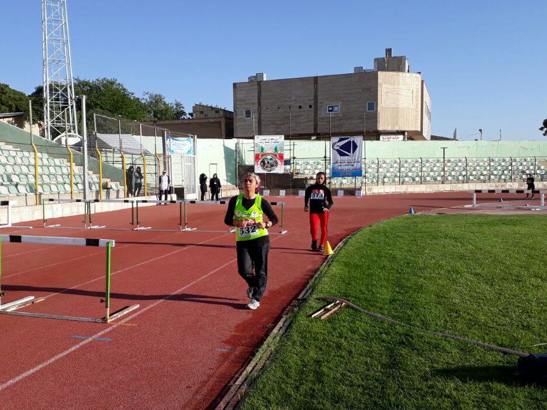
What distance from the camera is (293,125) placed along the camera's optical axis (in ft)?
192

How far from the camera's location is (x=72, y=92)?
4068cm

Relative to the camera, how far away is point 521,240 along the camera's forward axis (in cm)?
1192

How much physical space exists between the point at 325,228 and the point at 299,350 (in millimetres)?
6453

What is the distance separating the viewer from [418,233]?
13.6m

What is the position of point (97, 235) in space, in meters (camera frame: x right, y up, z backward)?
(-4.91, -0.84, -13.93)

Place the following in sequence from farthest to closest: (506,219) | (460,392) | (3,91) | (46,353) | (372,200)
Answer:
(3,91)
(372,200)
(506,219)
(46,353)
(460,392)

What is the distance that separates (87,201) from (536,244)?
38.5 ft

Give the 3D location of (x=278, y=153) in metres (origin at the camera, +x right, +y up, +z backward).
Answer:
(0.29, 3.48, -34.91)

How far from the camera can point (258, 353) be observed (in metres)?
4.82

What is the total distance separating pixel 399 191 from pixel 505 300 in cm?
3430

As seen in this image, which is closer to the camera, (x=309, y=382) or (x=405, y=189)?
(x=309, y=382)

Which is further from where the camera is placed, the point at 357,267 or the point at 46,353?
the point at 357,267

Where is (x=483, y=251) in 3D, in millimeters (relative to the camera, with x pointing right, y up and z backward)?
(4192, -935, -10508)

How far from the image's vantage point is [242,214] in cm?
668

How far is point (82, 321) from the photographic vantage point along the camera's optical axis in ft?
19.6

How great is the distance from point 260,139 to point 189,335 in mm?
29847

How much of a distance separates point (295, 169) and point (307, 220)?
21.5 meters

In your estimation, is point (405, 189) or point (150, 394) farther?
point (405, 189)

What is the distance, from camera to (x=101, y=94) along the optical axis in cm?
7409

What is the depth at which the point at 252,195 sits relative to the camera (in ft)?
22.4

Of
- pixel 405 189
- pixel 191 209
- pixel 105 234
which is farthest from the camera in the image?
pixel 405 189

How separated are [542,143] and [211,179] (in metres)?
34.9
